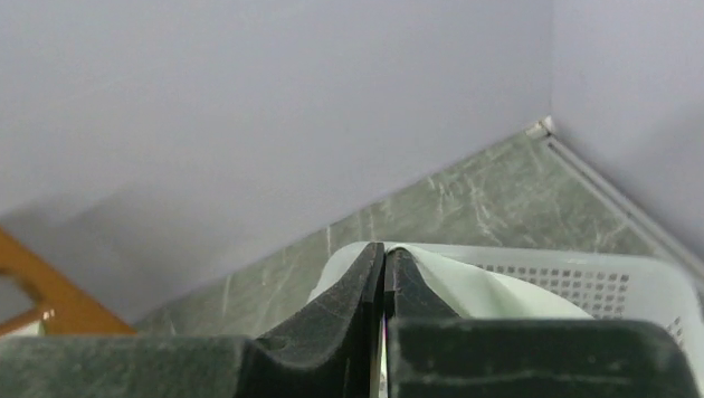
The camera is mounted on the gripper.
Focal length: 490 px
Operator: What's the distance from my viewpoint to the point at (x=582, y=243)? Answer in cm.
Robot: 55.9 cm.
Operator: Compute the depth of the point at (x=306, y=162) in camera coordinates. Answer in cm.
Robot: 62.1 cm.
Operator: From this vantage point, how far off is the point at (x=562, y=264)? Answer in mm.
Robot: 438 mm.
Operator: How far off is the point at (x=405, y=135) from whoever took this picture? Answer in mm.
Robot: 648 mm.
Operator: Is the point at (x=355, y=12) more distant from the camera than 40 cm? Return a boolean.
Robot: True
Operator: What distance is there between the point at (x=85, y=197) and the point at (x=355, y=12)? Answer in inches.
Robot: 13.8 in.
